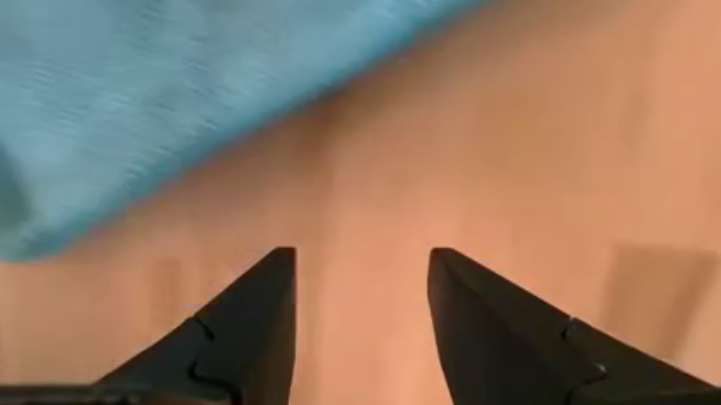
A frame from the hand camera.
the light blue towel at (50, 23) L-R distance from jaws (meters; use signs: + is right) = -0.080
wrist cam up-down from the gripper's centerline to the light blue towel (meters; positive means down) = -0.045
the light blue towel forward separation from fingertips along the gripper's pointing direction (meters) = 0.050
